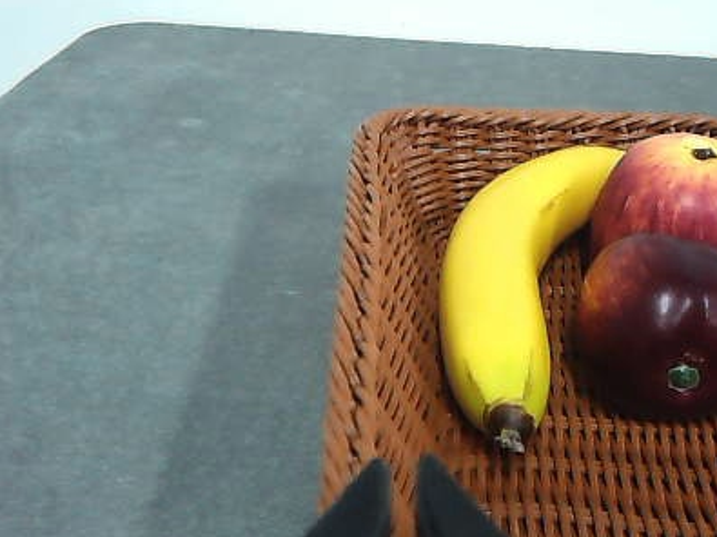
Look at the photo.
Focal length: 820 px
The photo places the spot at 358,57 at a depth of 65.8cm.
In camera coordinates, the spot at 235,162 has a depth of 47.8cm.
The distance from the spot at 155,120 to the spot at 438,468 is 45.2cm.
